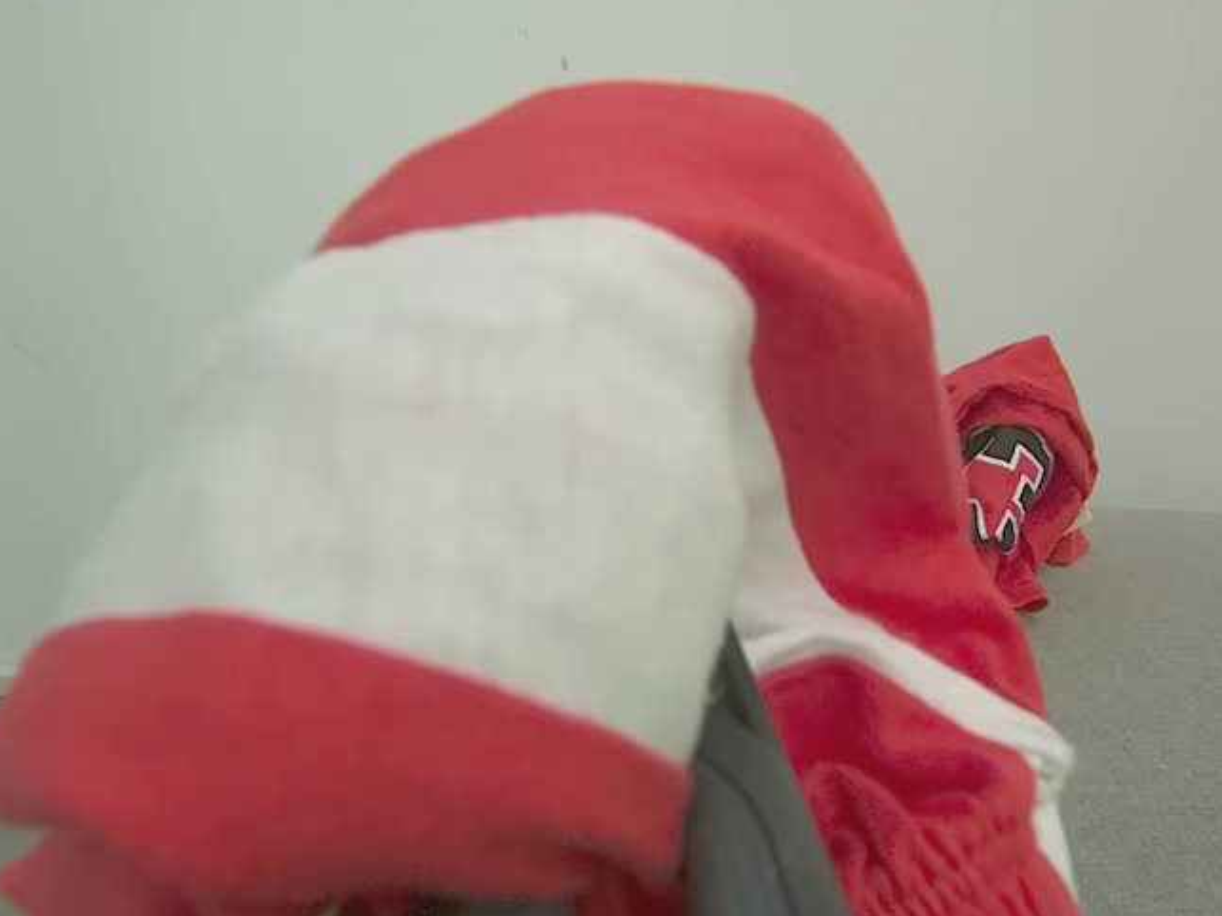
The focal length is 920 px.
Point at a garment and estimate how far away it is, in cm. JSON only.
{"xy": [1010, 390], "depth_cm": 42.4}
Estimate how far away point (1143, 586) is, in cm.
47.0
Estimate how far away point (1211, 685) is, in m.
0.39
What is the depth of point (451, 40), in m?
0.62
